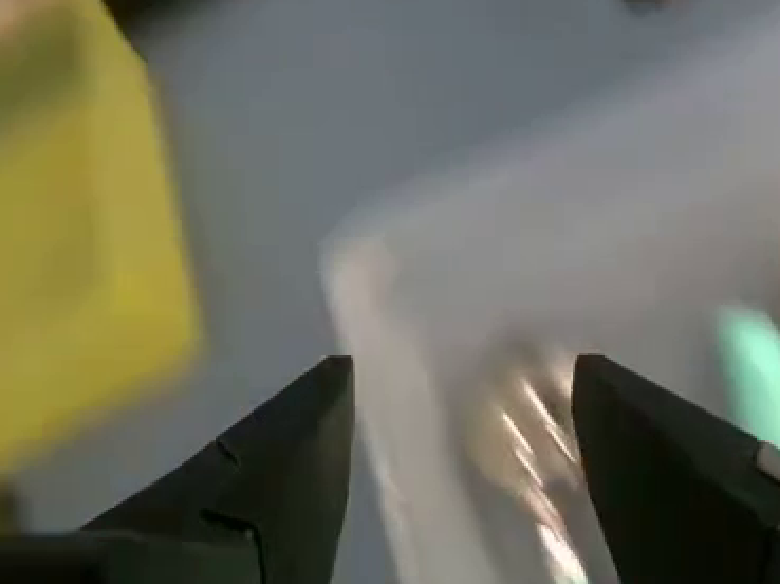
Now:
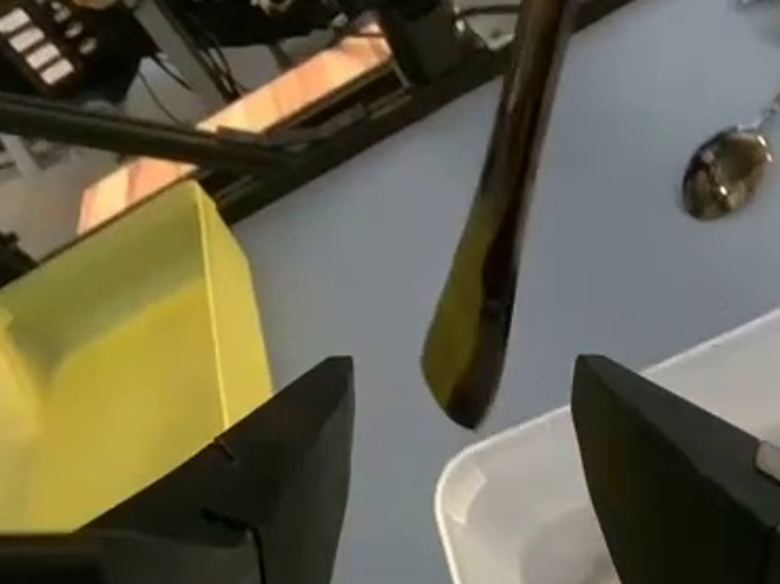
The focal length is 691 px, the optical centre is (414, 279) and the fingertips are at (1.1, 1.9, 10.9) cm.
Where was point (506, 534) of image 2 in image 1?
[411, 325]
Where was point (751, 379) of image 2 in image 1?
[668, 137]
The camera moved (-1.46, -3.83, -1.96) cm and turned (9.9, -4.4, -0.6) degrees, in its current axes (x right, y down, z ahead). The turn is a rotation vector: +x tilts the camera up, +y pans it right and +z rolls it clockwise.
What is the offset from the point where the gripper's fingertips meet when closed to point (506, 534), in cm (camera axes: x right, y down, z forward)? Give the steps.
Same point in image 1: (411, 325)
Lens distortion: small
Corrected for the turn = (411, 325) rotated by (-9.9, 4.4, 0.6) degrees = (464, 448)
Disparity in y = 448 - 534 = -86 px
Pixels from centre = 448 - 279 = 169 px
Depth = (focal length * move down - pixels from centre * move ahead) / disparity = (691 * (-3.83) - 169 * (-1.96)) / (-86) = (-2646.53 - (-331.24)) / (-86) = -2315.29 / (-86) = 26.9 cm
Right of the camera = (x - centre x) * depth / focal length = (506 - 414) * 26.9 / 691 = 3.6 cm
Down from the camera = (y - centre y) * depth / focal length = (534 - 279) * 26.9 / 691 = 9.9 cm
From the fingertips = (right, down, depth) - fingertips = (3.6, 9.9, 26.9) - (1.1, 1.9, 10.9) = (2.5, 8.0, 16.0) cm
Between the fingers? no
